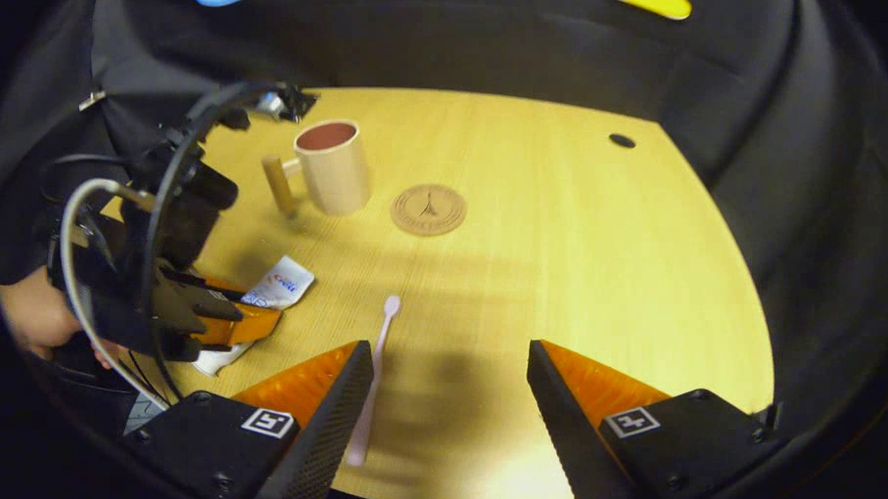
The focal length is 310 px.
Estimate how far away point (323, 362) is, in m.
0.114
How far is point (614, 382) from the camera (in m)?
0.088
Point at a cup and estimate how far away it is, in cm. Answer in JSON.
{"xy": [332, 164], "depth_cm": 30.7}
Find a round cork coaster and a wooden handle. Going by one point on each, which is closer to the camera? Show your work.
Round cork coaster: at (427, 208), depth ≈ 36.2 cm
Wooden handle: at (270, 161), depth ≈ 27.3 cm
Comparison: 27.3 < 36.2
Closer: wooden handle
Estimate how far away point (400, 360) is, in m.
0.227
